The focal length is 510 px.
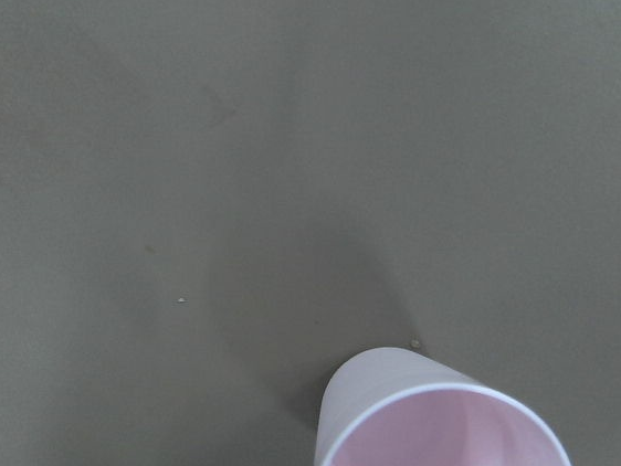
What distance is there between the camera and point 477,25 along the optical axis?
8.81 inches

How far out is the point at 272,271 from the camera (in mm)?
220

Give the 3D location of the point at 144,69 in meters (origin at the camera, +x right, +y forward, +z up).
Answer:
(-0.069, 0.215, 0.068)

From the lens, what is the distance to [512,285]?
0.745 feet

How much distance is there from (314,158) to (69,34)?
114 millimetres

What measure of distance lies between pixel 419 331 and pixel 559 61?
0.13 m

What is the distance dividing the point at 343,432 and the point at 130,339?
11.3cm

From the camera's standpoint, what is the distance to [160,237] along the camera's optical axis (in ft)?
0.71

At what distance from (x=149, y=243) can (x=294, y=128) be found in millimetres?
78

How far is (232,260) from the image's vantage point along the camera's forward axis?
0.718ft

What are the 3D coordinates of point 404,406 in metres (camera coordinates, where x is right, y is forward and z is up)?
(0.041, 0.221, -0.075)

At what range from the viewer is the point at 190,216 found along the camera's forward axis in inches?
8.56

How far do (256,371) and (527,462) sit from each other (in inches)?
4.32

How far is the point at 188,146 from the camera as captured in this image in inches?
8.53

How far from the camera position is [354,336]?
0.732 feet

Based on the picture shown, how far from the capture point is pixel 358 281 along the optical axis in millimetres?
223

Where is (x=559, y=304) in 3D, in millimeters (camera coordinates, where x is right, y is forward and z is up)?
(110, 229, -31)

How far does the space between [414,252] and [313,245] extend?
44 millimetres
